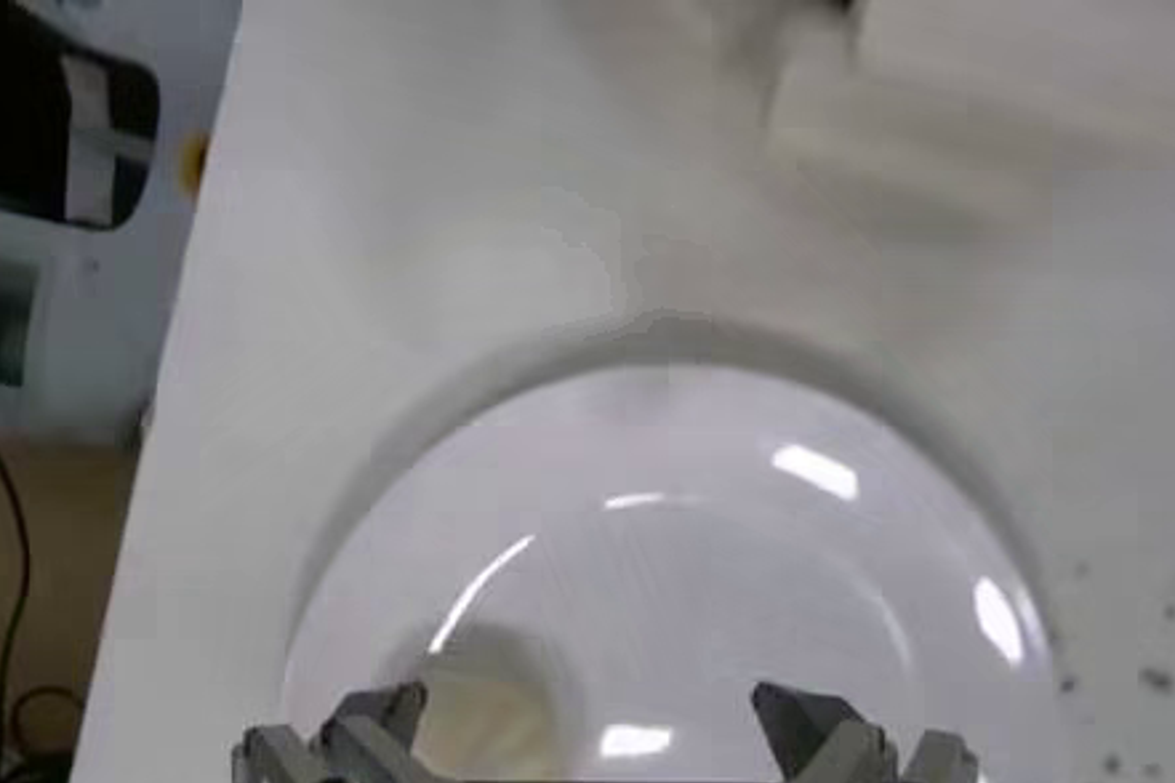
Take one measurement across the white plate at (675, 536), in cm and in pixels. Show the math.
Real span ≈ 29.6 cm
Edges: (383, 495), (1064, 743)
Span in the image = √((1064 - 383)² + (743 - 495)²) = 725 px
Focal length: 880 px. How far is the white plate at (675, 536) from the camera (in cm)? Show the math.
Distance = focal length · real span / span in the image = 880 · 29.6 / 725 = 35.9 cm
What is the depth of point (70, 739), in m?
1.047
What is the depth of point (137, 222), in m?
0.847
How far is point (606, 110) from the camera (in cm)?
37.4
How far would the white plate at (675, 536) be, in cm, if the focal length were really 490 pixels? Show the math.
Distance = focal length · real span / span in the image = 490 · 29.6 / 725 = 20.0 cm
